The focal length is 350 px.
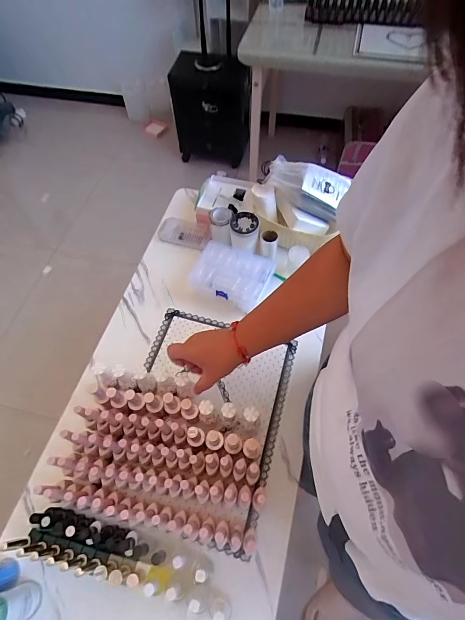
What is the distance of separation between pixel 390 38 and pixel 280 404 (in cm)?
144.9

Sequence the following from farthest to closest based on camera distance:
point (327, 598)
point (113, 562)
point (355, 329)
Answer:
point (327, 598) > point (113, 562) > point (355, 329)

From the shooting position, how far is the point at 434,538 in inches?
9.78

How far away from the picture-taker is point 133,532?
53.5cm

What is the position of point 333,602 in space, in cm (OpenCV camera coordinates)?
(30.4, 88.4, 105.7)

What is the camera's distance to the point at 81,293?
189.7 centimetres

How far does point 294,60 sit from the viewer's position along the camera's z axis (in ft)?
4.595

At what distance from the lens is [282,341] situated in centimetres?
53.9

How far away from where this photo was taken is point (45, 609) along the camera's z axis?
51.5 cm

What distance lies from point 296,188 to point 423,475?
1.962 ft

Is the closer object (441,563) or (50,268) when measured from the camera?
(441,563)

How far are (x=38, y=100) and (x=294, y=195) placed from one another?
2394 millimetres

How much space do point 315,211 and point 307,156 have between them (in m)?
1.539

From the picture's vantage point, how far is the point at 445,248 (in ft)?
0.722

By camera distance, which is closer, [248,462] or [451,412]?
[451,412]

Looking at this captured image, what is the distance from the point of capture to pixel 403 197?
0.865 ft

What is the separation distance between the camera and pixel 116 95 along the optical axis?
2264 millimetres

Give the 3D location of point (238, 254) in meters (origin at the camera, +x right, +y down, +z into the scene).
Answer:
(0.013, -0.119, 0.749)

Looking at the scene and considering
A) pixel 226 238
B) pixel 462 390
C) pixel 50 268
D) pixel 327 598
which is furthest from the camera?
pixel 50 268

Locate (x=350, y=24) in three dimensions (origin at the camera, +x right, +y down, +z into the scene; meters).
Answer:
(0.454, -1.099, 1.347)

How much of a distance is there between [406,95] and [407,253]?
1995 millimetres

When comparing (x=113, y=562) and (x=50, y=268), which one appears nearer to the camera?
(x=113, y=562)

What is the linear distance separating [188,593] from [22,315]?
1696mm
